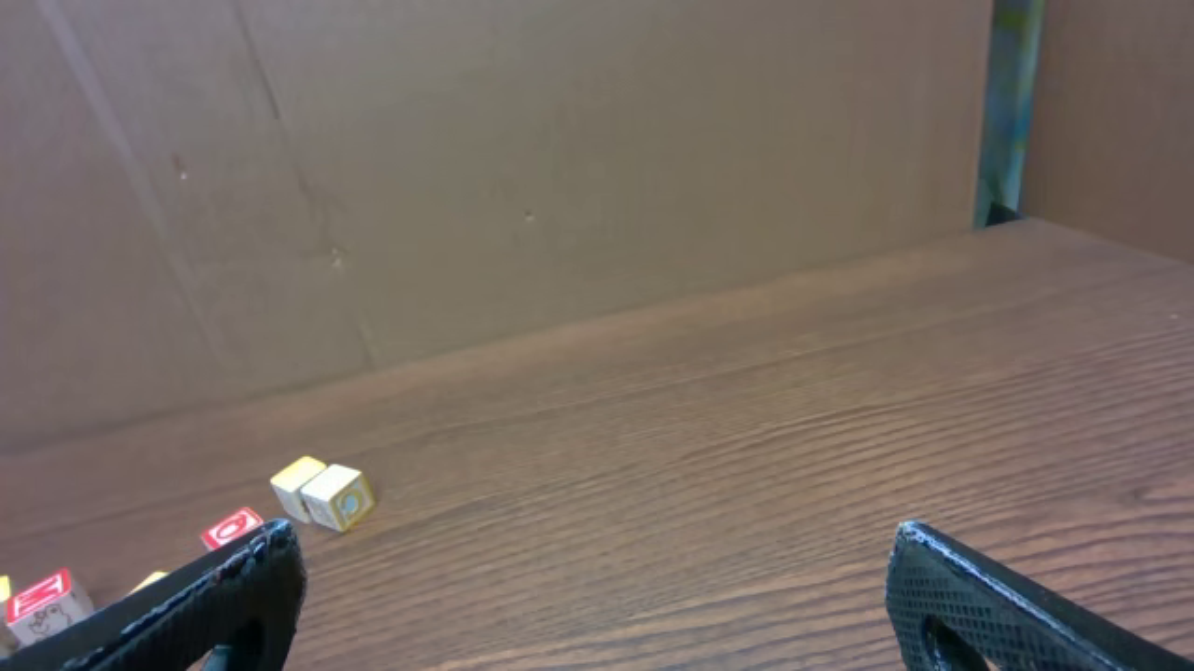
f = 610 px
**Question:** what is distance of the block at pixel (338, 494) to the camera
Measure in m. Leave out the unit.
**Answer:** 0.396

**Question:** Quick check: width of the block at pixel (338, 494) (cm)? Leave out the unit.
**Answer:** 4.3

